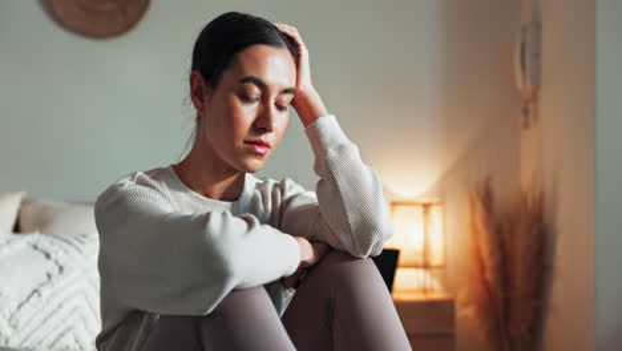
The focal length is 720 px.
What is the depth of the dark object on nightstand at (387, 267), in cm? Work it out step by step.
Edge pixels: (396, 248), (389, 292)
Physical span ≈ 17.3 cm
Apparent span = √((396 − 389)² + (292 − 248)²) = 45 px
Depth = focal length × physical span / apparent span = 720 × 17.3 / 45 = 276.8 cm
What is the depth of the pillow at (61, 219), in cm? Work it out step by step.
Edge pixels: (17, 216), (95, 221)
Physical span ≈ 30.3 cm
Apparent span = √((95 − 17)² + (221 − 216)²) = 78 px
Depth = focal length × physical span / apparent span = 720 × 30.3 / 78 = 279.7 cm
